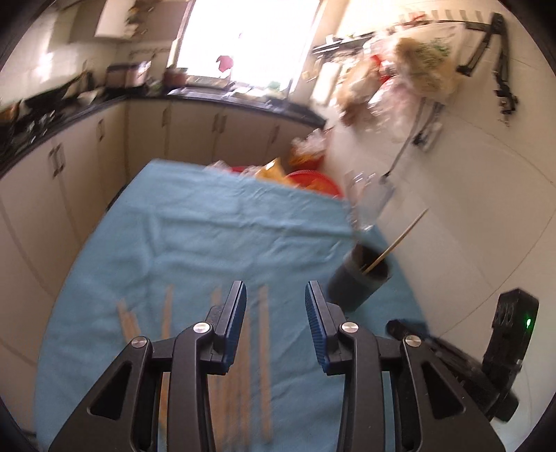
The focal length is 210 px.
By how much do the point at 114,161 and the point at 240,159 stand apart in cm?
94.4

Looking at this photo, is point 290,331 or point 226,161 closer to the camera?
point 290,331

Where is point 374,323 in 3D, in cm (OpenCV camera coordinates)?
(18.4, 17.0, 34.4)

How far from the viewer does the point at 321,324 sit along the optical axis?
0.269 feet

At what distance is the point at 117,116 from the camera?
968mm

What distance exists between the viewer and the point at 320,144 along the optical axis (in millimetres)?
1211

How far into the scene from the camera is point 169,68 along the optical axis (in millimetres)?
1172

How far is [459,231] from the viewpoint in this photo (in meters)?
0.421

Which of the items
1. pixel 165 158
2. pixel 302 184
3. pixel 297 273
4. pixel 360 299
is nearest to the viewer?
pixel 360 299

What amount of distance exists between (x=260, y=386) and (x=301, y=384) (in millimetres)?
57

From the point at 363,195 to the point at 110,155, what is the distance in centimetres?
150.2

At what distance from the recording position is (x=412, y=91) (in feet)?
1.554

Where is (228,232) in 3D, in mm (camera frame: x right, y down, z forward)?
(-93, 0, 410)

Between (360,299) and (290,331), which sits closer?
(290,331)

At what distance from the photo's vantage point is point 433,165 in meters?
0.519

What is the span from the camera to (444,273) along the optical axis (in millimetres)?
450

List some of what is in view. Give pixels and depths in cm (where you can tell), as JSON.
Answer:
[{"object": "glass mug", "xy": [368, 202]}, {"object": "dark utensil cup", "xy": [360, 280], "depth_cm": 29.4}]

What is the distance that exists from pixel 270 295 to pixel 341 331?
0.267 m
